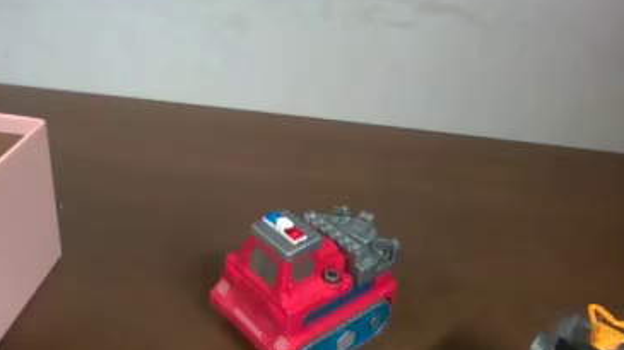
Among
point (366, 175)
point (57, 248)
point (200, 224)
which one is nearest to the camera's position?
point (57, 248)

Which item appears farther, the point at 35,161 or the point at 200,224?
the point at 200,224

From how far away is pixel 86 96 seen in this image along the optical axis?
605 mm

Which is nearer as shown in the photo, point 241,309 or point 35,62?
point 241,309

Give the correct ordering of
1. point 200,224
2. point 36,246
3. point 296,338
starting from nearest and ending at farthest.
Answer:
point 296,338 < point 36,246 < point 200,224

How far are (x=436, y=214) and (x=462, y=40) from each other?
204mm

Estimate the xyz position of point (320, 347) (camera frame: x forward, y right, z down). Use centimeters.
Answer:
(30.1, 0.4, 9.3)

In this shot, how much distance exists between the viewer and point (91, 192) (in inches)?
17.24

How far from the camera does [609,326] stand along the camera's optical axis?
0.876ft

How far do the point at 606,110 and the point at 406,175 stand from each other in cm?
24.3

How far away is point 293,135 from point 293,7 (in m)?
0.13

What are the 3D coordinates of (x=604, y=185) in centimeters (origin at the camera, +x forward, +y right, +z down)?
(56.3, 27.7, 1.0)

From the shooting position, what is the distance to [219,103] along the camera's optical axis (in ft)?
2.04

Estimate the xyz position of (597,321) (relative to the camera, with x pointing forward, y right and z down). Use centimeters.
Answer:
(26.6, 12.8, 6.7)

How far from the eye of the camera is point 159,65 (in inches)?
23.61

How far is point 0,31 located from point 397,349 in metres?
0.53

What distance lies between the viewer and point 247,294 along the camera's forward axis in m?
0.30

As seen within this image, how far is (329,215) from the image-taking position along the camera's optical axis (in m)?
0.34

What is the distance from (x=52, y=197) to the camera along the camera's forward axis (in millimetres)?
340

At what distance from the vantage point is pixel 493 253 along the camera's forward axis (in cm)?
43.7

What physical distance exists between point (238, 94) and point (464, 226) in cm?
28.6

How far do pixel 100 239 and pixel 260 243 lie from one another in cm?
16.1
